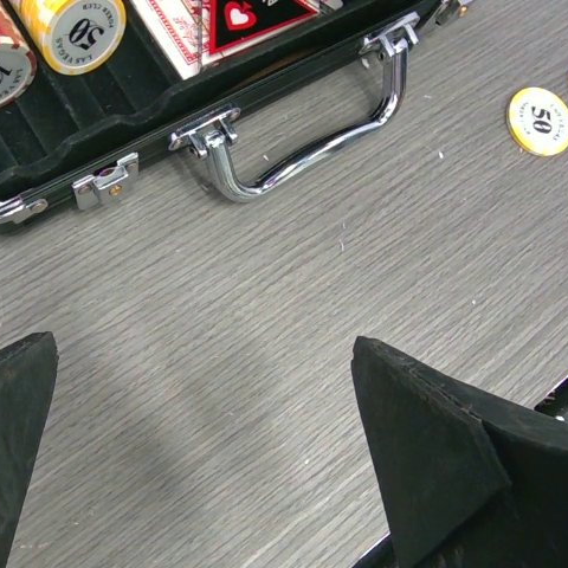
1. How far off is the case handle located at <206, 135> from whoever took this picture?
208 mm.
2. How far apart are the fingertips and the yellow chip located at <541, 121>?
249 mm.
